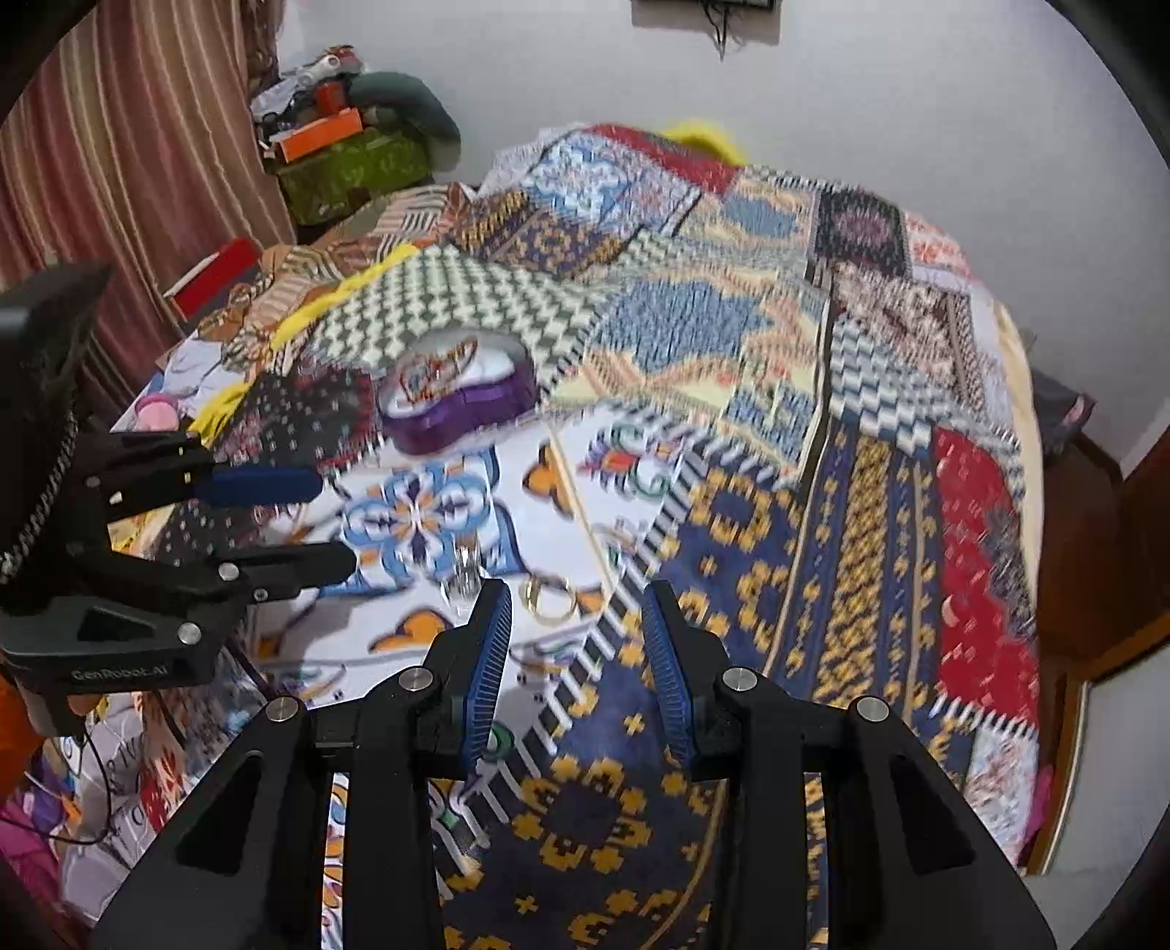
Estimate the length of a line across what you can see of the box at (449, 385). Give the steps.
Physical size ≈ 9.7 cm
Edges: (379, 415), (528, 353)
Size in pixels = √((528 − 379)² + (415 − 353)²) = 161 px
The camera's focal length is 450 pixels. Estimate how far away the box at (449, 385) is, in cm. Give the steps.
Distance = focal length × physical size ÷ size in pixels = 450 × 9.7 ÷ 161 = 27.1 cm
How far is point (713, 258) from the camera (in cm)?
44.4
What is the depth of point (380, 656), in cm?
14.4
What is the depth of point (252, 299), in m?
0.732
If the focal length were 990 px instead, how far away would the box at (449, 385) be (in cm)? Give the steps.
Distance = focal length × physical size ÷ size in pixels = 990 × 9.7 ÷ 161 = 59.6 cm
